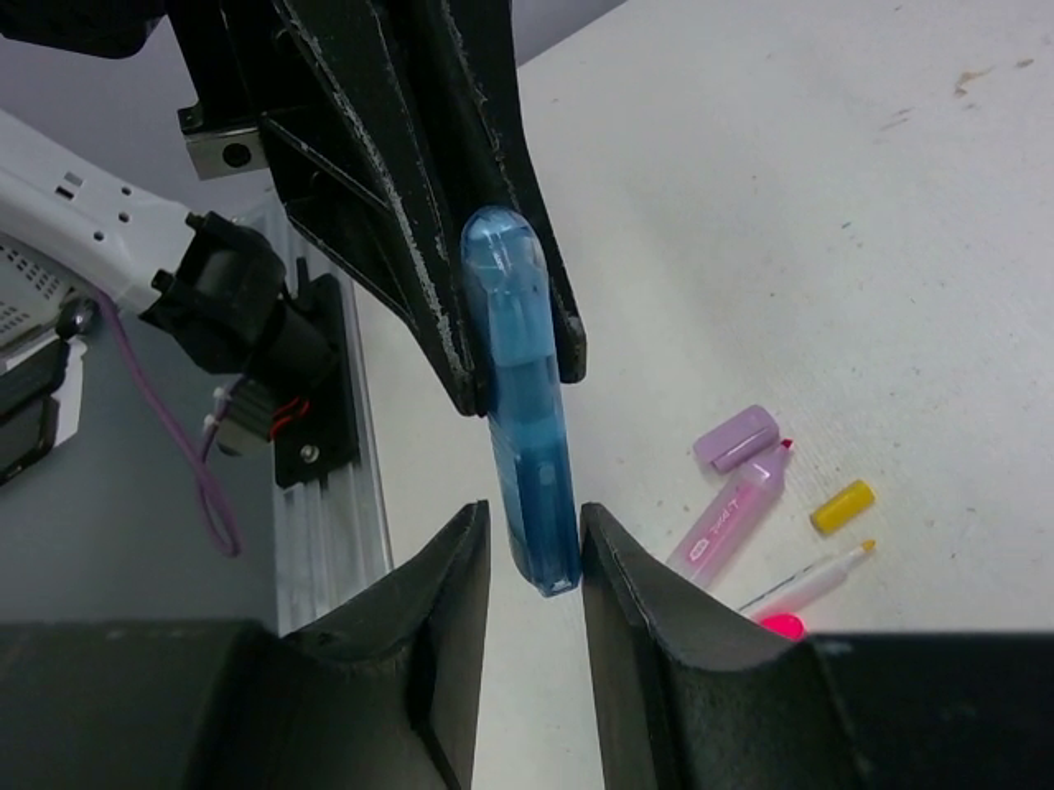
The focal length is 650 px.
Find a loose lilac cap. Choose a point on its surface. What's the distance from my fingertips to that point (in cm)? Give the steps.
Where the fingertips would meet: pixel (534, 483), depth ≈ 14.9 cm
Loose lilac cap: pixel (735, 438), depth ≈ 34.6 cm
Ahead = object depth - fingertip depth = 34.6 - 14.9 = 19.7 cm
Right of the fingertips ≈ 10.6 cm
Down from the fingertips ≈ 0.0 cm
Straight-line distance = √(ahead² + right² + down²) = √(19.7² + 10.6² + 0.0²) = 22.4 cm
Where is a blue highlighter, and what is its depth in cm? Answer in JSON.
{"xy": [524, 395], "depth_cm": 10.6}
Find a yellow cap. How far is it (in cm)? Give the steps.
Pixel: (842, 506)
Edge pixels: (815, 529), (870, 487)
Size in the image = √((870 - 815)² + (529 - 487)²) = 69 px
Actual size ≈ 3.4 cm
Depth = focal length · actual size / size in the image = 650 · 3.4 / 69 = 32.0 cm
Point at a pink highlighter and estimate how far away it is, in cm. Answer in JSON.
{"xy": [725, 519], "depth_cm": 33.1}
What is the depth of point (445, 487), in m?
0.429
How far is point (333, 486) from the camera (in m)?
0.468
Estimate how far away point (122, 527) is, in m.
0.541
